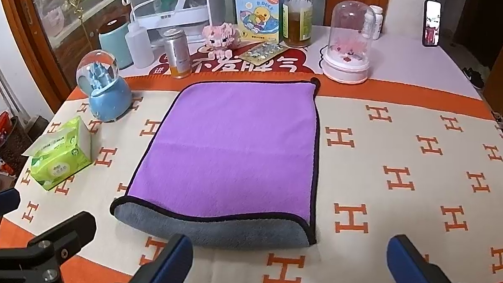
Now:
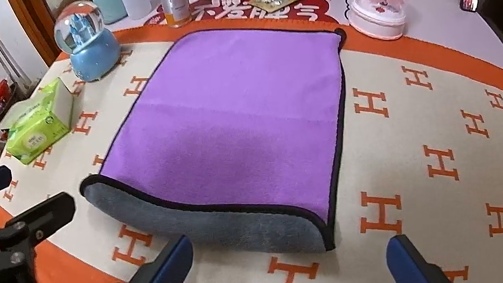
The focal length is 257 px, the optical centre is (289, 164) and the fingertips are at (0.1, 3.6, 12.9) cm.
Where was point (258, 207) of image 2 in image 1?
[258, 215]
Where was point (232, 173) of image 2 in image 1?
[235, 194]
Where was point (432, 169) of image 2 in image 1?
[391, 183]
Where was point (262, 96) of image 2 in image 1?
[253, 138]
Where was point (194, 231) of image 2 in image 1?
[208, 237]
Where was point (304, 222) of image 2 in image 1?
[292, 224]
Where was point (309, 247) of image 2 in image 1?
[296, 243]
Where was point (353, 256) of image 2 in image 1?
[331, 249]
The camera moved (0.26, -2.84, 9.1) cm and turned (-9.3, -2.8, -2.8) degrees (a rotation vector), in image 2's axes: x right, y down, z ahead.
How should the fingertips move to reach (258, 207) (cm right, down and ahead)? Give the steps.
In image 1: (258, 215)
Lens distortion: small
Corrected for the turn = (258, 215) rotated by (9.3, 2.8, 2.8) degrees = (270, 171)
Disparity in y = 171 - 207 = -36 px
Pixels from centre = 171 - 164 = 7 px
Depth = (focal length * move down - pixels from centre * move ahead) / disparity = (257 * (-2.84) - 7 * 9.1) / (-36) = (-729.88 - 63.7) / (-36) = -793.58 / (-36) = 22.0 cm
Right of the camera = (x - centre x) * depth / focal length = (258 - 289) * 22.0 / 257 = -2.7 cm
Down from the camera = (y - centre y) * depth / focal length = (207 - 164) * 22.0 / 257 = 3.7 cm
Offset = (right, down, depth) - fingertips = (-2.7, 3.7, 22.0) - (0.1, 3.6, 12.9) = (-2.8, 0.1, 9.1) cm
Between the fingers? no
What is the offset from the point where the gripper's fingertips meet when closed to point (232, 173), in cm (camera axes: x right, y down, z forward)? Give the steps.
In image 1: (235, 194)
Lens distortion: small
Corrected for the turn = (235, 194) rotated by (9.3, 2.8, 2.8) degrees = (248, 150)
Disparity in y = 150 - 173 = -23 px
Pixels from centre = 150 - 164 = -14 px
Depth = (focal length * move down - pixels from centre * move ahead) / disparity = (257 * (-2.84) - (-14) * 9.1) / (-23) = (-729.88 - (-127.4)) / (-23) = -602.48 / (-23) = 26.2 cm
Right of the camera = (x - centre x) * depth / focal length = (232 - 289) * 26.2 / 257 = -5.8 cm
Down from the camera = (y - centre y) * depth / focal length = (173 - 164) * 26.2 / 257 = 0.9 cm
Offset = (right, down, depth) - fingertips = (-5.8, 0.9, 26.2) - (0.1, 3.6, 12.9) = (-5.9, -2.7, 13.3) cm
Between the fingers? no
